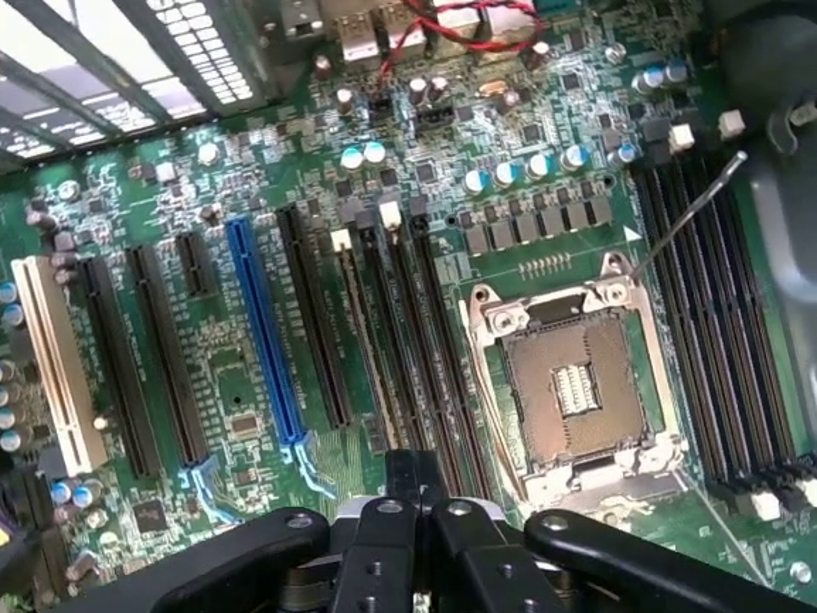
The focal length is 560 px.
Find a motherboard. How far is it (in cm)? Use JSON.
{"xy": [245, 306], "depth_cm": 21.8}
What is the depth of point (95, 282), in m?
0.216
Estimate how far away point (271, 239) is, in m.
0.227
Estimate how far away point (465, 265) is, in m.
0.228
